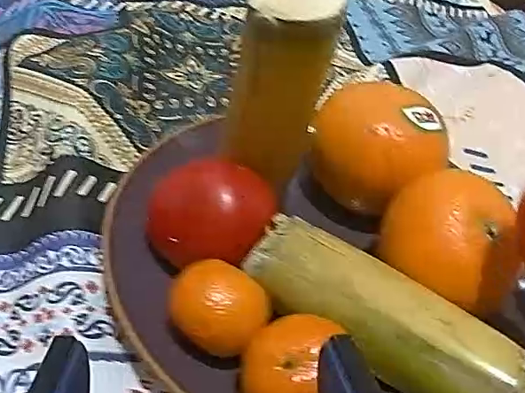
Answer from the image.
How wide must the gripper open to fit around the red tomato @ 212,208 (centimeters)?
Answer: About 4.1 centimeters.
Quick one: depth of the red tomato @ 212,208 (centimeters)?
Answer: About 19.4 centimeters.
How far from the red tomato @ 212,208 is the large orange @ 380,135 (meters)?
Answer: About 0.081 meters.
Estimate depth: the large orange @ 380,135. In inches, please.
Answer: About 8.7 inches.
